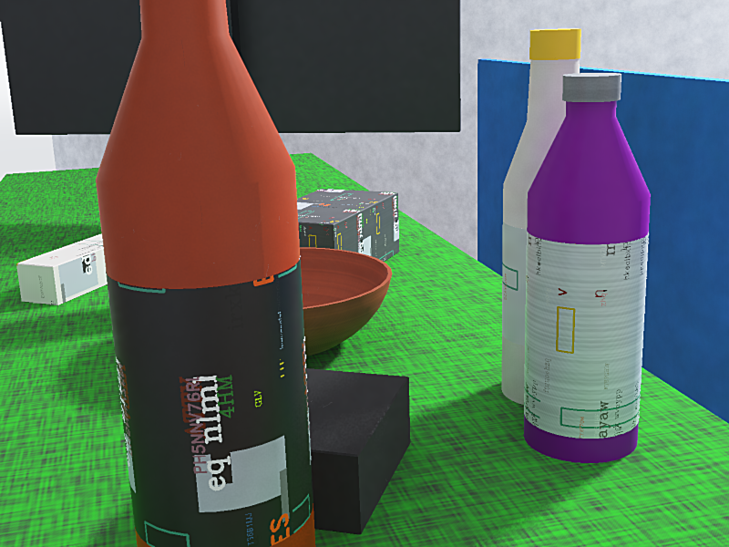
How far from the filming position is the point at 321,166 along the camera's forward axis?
1.56 m

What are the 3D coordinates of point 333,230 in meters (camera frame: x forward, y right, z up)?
(0.817, -0.028, 0.039)

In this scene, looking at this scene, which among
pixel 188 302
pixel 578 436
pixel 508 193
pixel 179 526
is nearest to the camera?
pixel 188 302

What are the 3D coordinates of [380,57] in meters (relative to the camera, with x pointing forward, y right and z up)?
(1.061, 0.019, 0.251)

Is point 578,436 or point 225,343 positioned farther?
point 578,436

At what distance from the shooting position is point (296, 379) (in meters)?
0.36

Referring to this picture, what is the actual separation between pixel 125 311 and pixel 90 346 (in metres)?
0.40

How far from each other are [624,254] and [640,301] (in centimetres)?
3.2

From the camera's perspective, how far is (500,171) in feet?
5.63

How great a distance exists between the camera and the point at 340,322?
63.5 centimetres

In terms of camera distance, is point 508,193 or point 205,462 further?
point 508,193

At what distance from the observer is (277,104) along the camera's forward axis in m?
1.10

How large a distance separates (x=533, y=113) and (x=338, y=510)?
0.860 feet

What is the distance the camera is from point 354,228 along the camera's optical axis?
0.86 metres

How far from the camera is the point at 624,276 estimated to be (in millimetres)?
479

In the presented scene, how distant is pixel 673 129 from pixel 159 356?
97.1cm

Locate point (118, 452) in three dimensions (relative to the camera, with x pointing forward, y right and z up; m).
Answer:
(0.537, -0.145, -0.105)

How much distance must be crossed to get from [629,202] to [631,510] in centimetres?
15.5

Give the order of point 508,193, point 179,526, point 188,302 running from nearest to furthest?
point 188,302 → point 179,526 → point 508,193

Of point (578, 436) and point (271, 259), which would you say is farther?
point (578, 436)

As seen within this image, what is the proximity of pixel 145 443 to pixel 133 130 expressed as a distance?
11.9cm

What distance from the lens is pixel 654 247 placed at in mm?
1229

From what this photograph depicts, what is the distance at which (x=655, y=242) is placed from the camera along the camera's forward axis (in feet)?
4.02
